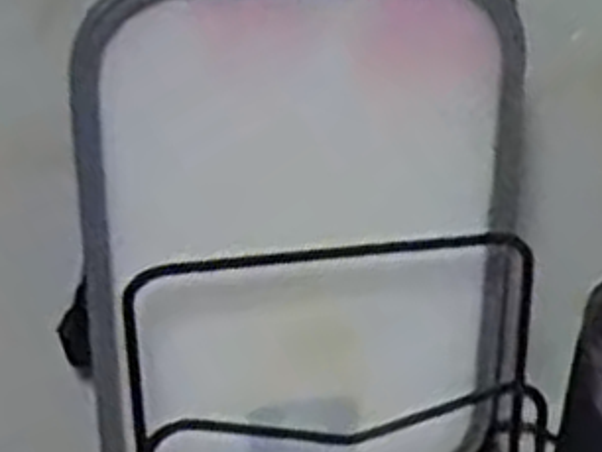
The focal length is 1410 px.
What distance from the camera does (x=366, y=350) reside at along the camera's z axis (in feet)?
3.086

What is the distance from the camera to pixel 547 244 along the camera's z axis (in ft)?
3.690

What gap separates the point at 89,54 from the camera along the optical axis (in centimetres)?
80.6

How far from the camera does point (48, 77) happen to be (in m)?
0.876

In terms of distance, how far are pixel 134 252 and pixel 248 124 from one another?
10.4 centimetres

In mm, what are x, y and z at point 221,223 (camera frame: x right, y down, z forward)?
(-47, -2, 849)

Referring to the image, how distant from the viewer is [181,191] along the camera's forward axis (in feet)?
2.731

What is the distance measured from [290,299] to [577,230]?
349 millimetres

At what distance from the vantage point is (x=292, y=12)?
2.661ft

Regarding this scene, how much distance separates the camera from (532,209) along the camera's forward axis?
1.119 metres

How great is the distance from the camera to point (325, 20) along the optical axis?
817 mm

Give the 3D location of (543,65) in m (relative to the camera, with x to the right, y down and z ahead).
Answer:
(0.200, -0.132, 1.152)

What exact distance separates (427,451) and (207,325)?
0.671 ft

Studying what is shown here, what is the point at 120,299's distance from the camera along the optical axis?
87.1 centimetres

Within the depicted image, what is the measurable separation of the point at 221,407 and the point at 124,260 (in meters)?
0.145

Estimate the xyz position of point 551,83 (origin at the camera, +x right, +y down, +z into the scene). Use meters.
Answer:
(0.203, -0.116, 1.136)

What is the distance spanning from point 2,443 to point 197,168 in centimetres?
35.5

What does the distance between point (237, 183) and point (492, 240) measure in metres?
0.178
